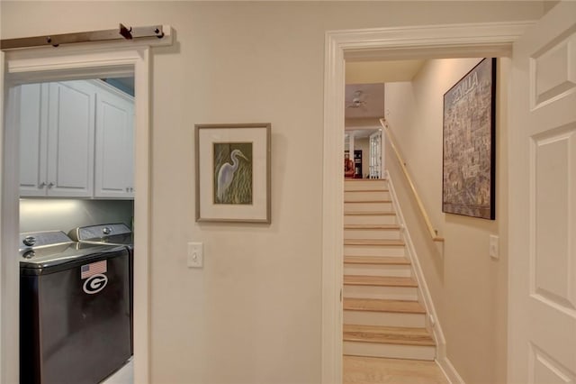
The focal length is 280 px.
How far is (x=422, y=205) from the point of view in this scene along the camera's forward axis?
9.55ft

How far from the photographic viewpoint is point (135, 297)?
1383 mm

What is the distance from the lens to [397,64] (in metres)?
2.78

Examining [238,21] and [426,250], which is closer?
[238,21]

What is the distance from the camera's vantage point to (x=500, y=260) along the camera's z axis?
1.57m

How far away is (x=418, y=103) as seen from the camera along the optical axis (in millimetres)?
3072

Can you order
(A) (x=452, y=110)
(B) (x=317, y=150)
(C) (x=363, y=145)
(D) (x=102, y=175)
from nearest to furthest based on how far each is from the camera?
(B) (x=317, y=150) → (A) (x=452, y=110) → (D) (x=102, y=175) → (C) (x=363, y=145)

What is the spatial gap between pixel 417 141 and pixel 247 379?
2.82 m

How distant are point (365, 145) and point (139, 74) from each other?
8.67 m

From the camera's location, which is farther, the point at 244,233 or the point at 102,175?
the point at 102,175

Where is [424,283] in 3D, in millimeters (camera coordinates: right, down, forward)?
(1344, 900, 2783)

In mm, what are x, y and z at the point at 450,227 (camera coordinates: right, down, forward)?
(1281, 280, 2227)

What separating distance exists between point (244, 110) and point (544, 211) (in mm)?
1295

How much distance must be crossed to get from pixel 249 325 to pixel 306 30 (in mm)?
1427

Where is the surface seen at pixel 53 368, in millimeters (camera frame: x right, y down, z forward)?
(-1520, 1140, 1830)

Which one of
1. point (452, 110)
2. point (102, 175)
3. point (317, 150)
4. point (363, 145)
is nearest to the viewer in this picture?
point (317, 150)

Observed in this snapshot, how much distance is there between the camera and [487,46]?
1.26 m

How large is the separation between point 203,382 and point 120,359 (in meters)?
1.49

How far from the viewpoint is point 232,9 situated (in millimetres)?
1368

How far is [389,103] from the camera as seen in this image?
452 cm

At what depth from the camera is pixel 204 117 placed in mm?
1377

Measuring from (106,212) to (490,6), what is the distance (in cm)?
355

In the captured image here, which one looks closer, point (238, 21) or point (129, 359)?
point (238, 21)
